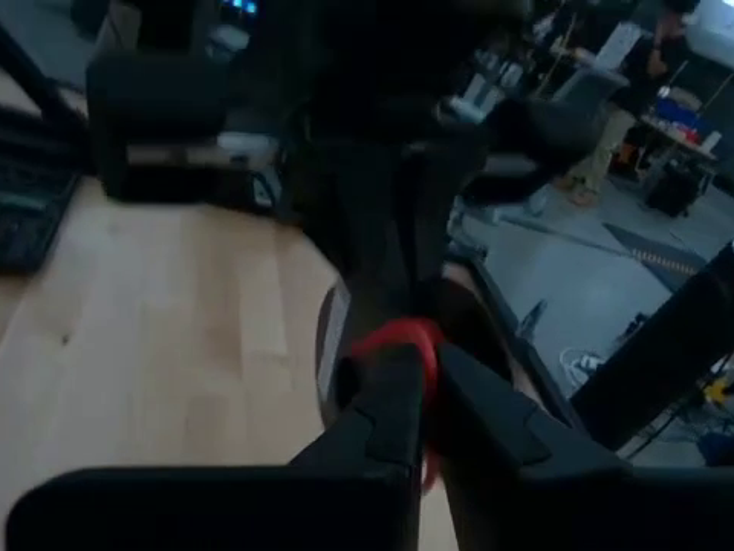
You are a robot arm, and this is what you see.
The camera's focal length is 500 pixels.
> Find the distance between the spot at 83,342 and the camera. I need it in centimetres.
38.7
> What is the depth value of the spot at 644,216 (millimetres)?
5179
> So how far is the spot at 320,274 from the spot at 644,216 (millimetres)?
5524
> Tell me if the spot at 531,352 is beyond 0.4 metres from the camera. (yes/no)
yes
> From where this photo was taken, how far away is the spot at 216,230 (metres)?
0.574
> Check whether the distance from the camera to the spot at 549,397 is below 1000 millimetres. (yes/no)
yes
